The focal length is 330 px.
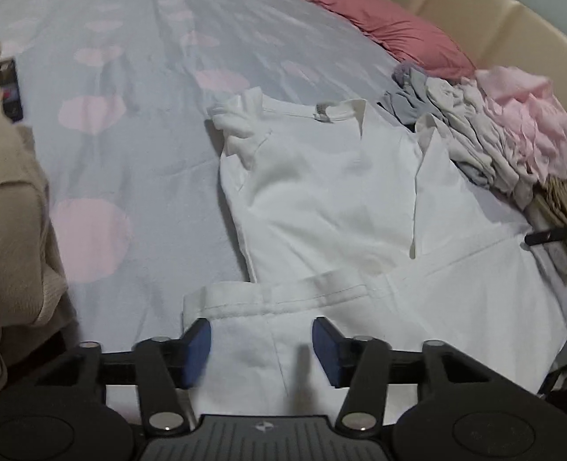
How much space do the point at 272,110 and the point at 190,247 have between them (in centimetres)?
21.6

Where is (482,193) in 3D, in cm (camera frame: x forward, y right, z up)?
(48.3, 34.0, 6.6)

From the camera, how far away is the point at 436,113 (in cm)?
51.9

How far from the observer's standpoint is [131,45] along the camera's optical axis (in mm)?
375

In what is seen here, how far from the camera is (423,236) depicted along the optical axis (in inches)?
11.73

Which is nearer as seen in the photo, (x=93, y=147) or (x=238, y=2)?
(x=93, y=147)

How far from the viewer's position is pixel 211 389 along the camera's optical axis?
0.15 metres

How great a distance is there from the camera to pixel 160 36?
422 millimetres

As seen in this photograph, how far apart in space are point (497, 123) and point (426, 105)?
15.8 cm

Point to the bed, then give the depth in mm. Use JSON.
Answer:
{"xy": [129, 107], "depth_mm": 282}

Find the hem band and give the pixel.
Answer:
(275, 293)

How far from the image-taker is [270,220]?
23.9 cm

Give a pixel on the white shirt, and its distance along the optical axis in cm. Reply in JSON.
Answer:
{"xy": [318, 199], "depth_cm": 26.9}

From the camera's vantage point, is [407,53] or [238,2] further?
[407,53]

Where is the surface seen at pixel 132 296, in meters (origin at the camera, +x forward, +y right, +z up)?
(0.177, -0.090, -0.038)

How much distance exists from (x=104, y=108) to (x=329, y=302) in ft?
0.89

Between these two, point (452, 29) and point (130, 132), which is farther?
point (452, 29)

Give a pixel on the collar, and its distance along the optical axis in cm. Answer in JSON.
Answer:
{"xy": [322, 111], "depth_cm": 40.5}

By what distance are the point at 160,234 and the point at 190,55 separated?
319 mm

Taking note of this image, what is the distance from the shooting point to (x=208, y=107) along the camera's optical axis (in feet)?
1.07

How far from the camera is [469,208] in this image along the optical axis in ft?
1.23
